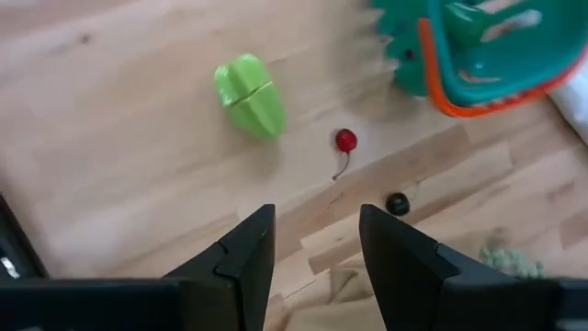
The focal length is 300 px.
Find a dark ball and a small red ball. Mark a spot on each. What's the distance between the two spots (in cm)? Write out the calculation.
Dark ball: at (396, 202), depth: about 32.0 cm
Small red ball: at (346, 139), depth: about 30.2 cm
Offset in the image plane: about 8.7 cm
Depth offset = 32.0 - 30.2 = 1.8 cm
Distance = sqrt(offset in the image plane^2 + depth offset^2) = sqrt(8.7^2 + 1.8^2) = 8.9 cm
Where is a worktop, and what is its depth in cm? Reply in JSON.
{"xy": [120, 184], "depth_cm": 28.1}
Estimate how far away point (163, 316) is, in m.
0.036
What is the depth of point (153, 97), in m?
0.278
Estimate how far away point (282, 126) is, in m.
0.277
